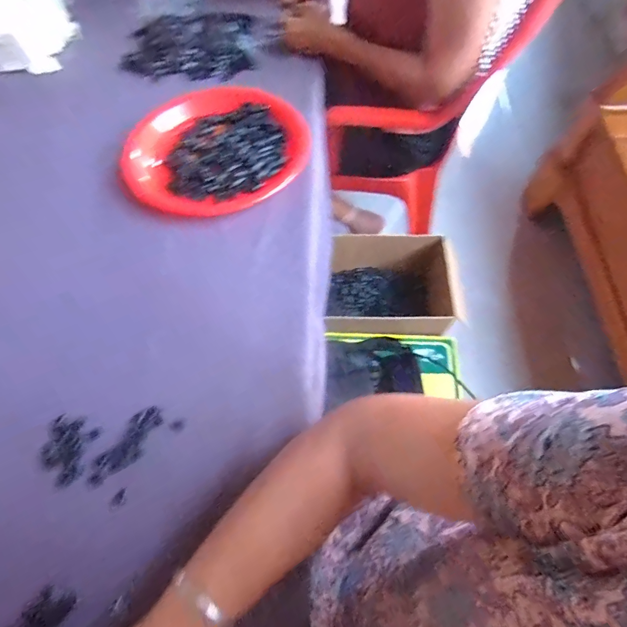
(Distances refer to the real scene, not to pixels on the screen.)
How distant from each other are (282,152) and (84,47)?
596mm

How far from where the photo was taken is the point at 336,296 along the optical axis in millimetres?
1018

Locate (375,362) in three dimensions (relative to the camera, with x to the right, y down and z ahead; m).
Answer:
(0.140, 0.110, 0.831)

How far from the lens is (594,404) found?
0.591 feet

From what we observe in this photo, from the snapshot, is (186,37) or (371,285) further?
(371,285)

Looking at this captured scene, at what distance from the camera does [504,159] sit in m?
1.481

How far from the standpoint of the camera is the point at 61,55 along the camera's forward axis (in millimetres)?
731

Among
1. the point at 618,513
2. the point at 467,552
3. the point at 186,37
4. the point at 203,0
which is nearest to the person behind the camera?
the point at 618,513

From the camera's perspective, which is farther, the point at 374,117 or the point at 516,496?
the point at 374,117

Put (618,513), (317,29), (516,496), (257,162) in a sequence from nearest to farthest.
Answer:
(618,513)
(516,496)
(257,162)
(317,29)

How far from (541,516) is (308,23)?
0.774m

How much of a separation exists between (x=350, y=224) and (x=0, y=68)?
2.584ft

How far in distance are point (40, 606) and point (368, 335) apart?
690mm

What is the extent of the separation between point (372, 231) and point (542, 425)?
855 mm

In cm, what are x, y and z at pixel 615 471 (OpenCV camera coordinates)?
(12.9, 6.8, 15.7)

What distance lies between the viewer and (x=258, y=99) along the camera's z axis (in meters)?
0.596

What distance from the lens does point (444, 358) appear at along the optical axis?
837mm

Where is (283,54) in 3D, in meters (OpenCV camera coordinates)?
(-0.056, -0.478, 0.678)

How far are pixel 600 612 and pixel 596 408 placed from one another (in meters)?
0.083

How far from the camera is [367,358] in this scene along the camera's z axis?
835 millimetres

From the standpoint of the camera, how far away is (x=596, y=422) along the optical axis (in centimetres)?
17.2

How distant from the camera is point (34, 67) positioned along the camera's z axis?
26.88 inches
